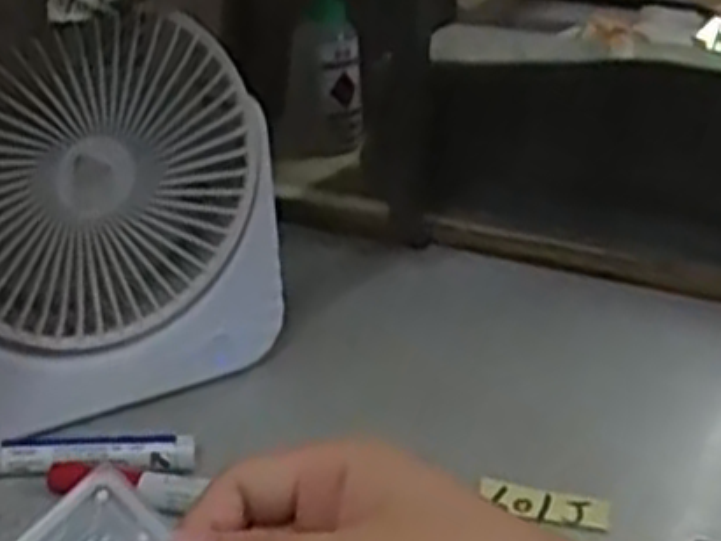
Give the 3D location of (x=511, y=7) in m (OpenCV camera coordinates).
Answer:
(0.229, -0.399, 1.887)

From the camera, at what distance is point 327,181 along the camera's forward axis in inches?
36.38

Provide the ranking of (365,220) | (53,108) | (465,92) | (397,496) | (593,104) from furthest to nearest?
(465,92), (593,104), (365,220), (53,108), (397,496)

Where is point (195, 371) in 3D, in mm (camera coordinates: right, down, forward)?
(-84, 51, 624)

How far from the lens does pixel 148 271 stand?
0.596 metres

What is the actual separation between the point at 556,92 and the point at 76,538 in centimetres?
66.5

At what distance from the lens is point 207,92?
579 millimetres

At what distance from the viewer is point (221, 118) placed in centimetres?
59.1

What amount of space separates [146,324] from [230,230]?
0.062 m

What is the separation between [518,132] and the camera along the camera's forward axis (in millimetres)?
1061

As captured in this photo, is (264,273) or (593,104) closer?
(264,273)

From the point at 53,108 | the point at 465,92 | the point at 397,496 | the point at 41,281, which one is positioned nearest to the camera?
the point at 397,496

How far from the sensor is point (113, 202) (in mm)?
574

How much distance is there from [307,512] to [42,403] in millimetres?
241

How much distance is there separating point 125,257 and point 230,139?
77 mm

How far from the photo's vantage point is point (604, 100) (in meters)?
0.921

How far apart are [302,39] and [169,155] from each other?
0.388 m

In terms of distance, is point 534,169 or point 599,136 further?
point 534,169

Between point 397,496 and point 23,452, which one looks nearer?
point 397,496

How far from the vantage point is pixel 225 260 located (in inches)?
24.33

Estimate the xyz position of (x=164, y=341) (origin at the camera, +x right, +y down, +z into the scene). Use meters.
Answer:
(-0.098, 0.036, 0.612)

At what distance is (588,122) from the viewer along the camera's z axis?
969 millimetres

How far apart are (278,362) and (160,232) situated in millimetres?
118
